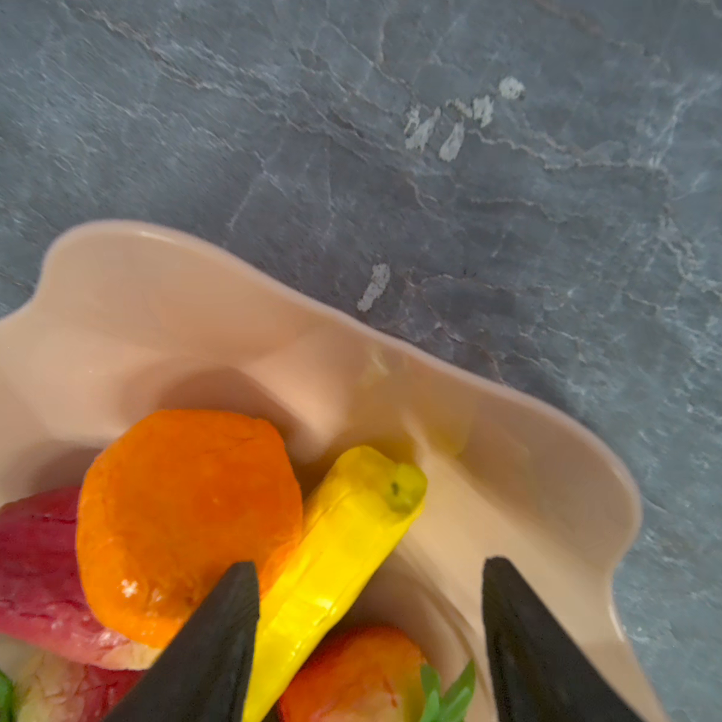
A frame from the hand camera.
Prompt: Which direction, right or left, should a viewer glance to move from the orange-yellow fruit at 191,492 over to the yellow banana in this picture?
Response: right

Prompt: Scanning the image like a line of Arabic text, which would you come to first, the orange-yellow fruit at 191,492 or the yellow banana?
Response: the yellow banana

